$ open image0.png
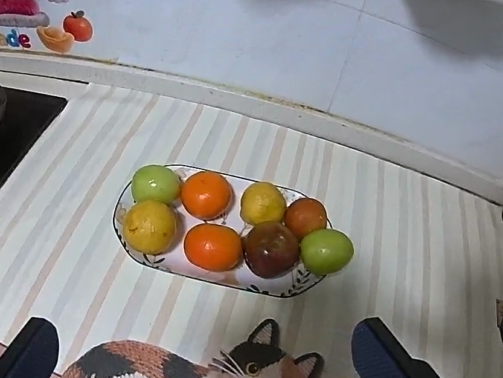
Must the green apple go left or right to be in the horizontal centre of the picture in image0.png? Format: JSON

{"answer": "right"}

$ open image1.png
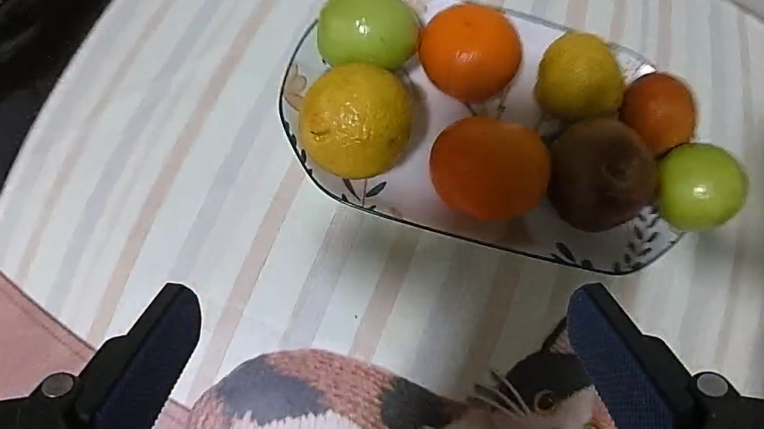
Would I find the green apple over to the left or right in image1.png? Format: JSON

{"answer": "right"}

